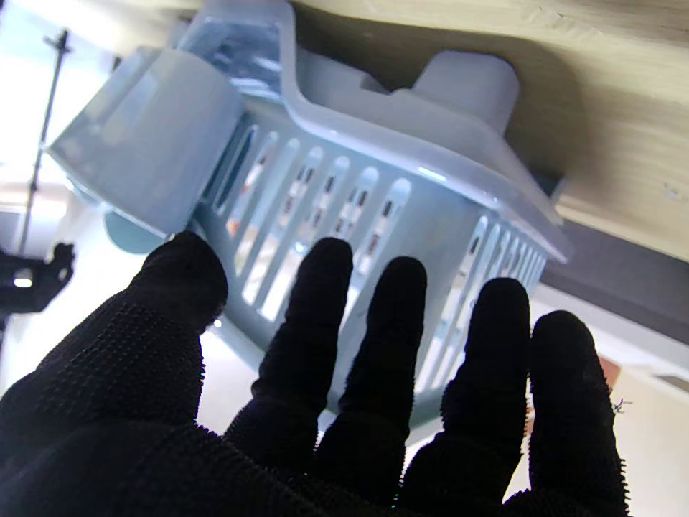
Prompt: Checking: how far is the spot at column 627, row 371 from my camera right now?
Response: Approx. 0.48m.

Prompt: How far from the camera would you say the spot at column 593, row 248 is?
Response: Approx. 0.51m.

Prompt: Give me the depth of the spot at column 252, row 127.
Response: Approx. 0.26m.

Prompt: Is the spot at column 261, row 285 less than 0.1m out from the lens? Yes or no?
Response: No.

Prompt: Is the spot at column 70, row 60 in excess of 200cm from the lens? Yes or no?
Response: No.

